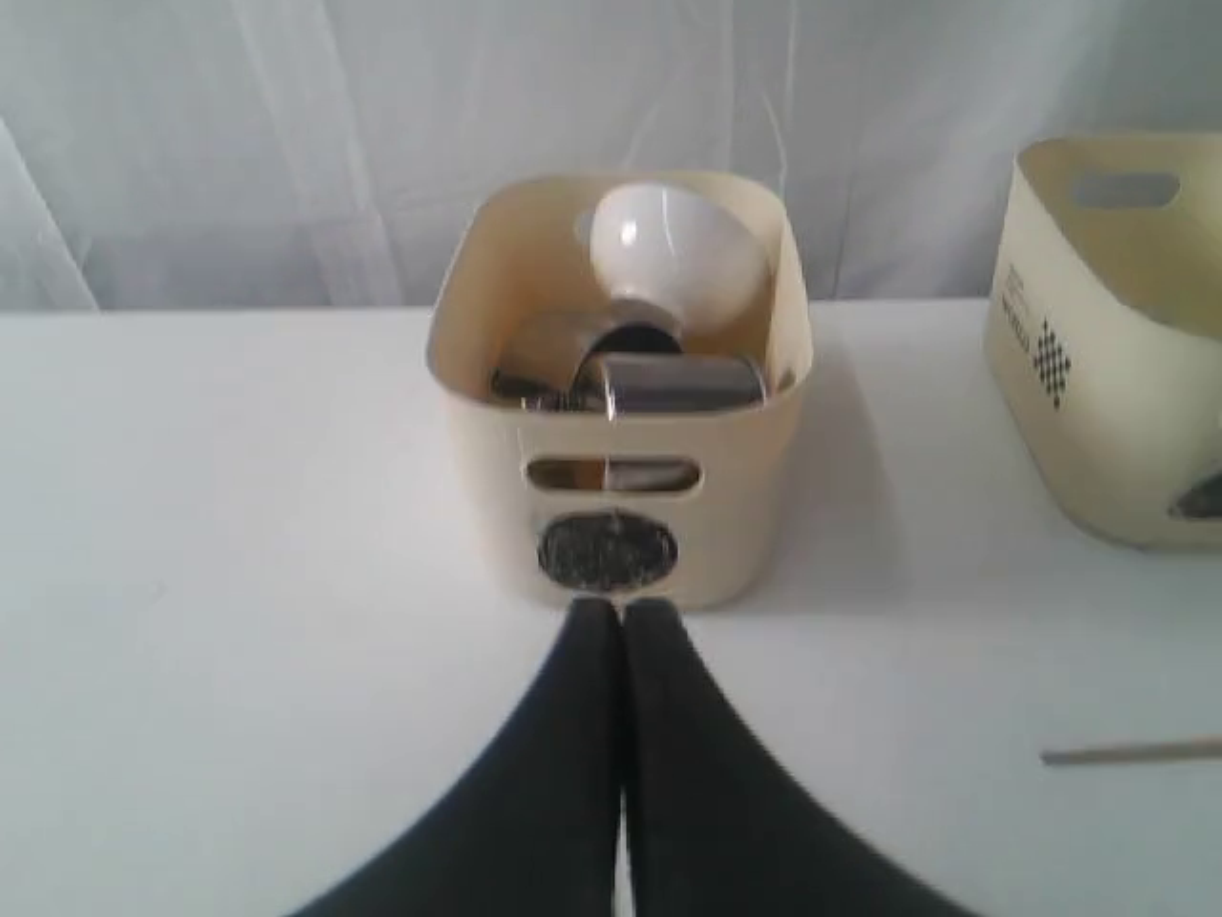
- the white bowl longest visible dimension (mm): 103
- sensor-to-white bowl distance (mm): 510
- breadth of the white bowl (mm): 63
